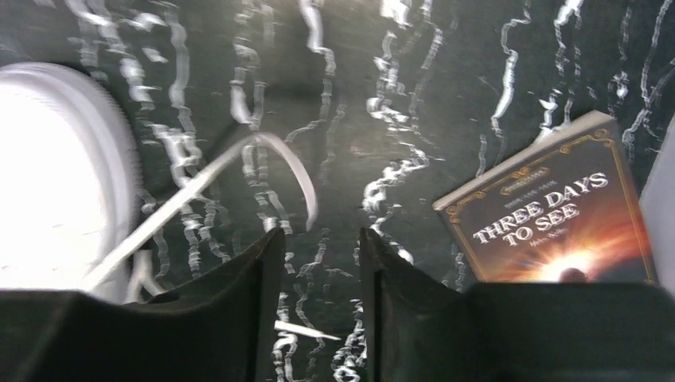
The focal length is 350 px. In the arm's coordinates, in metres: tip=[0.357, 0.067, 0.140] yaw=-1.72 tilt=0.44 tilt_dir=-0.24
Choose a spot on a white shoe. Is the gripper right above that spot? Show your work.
White shoe: pixel (68, 159)
Spot straight below the gripper: (318, 147)
Gap right in the picture ≈ -0.148 m
Gap up in the picture ≈ 0.014 m (measured in the arm's xy plane; from this camera angle, the point appears below the landing spot)
Picture right, in the arm's axes = (cos(yaw), sin(yaw)) = (cos(-1.72), sin(-1.72)) = (-0.149, -0.989)
Picture up, in the arm's axes = (-sin(yaw), cos(yaw)) = (0.989, -0.149)
Move = gap right · picture right + gap up · picture up = -0.148 · (-0.149, -0.989) + 0.014 · (0.989, -0.149) = (0.036, 0.144) m
Goal = tip + move = (0.357, 0.067) + (0.036, 0.144) = (0.393, 0.211) m
Length of the move = √(0.036² + 0.144²) = 0.148 m
Lined up (within 0.02 m)? 0.148 ≥ 0.02, so no
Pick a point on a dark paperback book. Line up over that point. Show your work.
Dark paperback book: pixel (542, 219)
Spot straight below the gripper: (318, 147)
Gap right in the picture ≈ 0.193 m
Gap up in the picture ≈ -0.066 m
Picture right, in the arm's axes = (cos(yaw), sin(yaw)) = (cos(-1.72), sin(-1.72)) = (-0.149, -0.989)
Picture up, in the arm's axes = (-sin(yaw), cos(yaw)) = (0.989, -0.149)
Move = gap right · picture right + gap up · picture up = 0.193 · (-0.149, -0.989) + (-0.066) · (0.989, -0.149) = (-0.094, -0.181) m
Goal = tip + move = (0.357, 0.067) + (-0.094, -0.181) = (0.263, -0.114) m
Length of the move = √((-0.094)² + (-0.181)²) = 0.204 m
Already lined up (within 0.02 m)? 0.204 ≥ 0.02, so no
